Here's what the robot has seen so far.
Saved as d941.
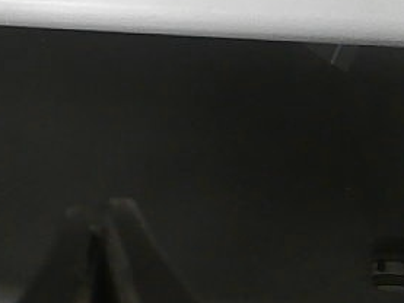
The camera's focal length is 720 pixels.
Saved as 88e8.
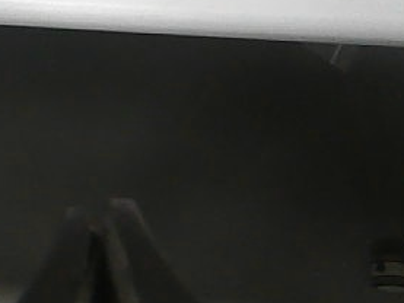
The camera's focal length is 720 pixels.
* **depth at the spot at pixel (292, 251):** 1085 mm
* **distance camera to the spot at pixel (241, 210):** 1095 mm
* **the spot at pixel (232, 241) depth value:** 1080 mm
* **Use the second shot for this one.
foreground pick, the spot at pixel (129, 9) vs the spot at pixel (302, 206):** the spot at pixel (129, 9)
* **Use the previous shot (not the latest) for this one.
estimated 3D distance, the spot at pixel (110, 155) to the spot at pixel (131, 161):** 36 mm
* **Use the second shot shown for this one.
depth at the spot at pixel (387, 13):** 447 mm
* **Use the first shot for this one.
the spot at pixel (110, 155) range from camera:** 1134 mm
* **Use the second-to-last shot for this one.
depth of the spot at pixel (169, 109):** 1163 mm
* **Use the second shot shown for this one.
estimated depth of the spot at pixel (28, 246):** 1059 mm
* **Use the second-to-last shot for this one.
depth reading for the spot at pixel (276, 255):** 1111 mm
